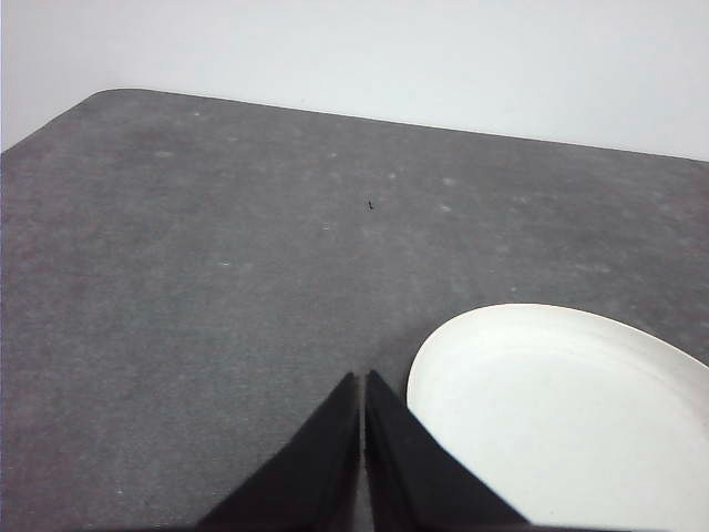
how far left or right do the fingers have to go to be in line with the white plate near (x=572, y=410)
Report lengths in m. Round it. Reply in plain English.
Lining my fingers up with the white plate near (x=572, y=410) takes a sideways move of 0.12 m to the right.

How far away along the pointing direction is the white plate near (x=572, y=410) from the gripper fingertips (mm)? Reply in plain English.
The remaining forward travel before the fingers are even with the white plate near (x=572, y=410) is 138 mm.

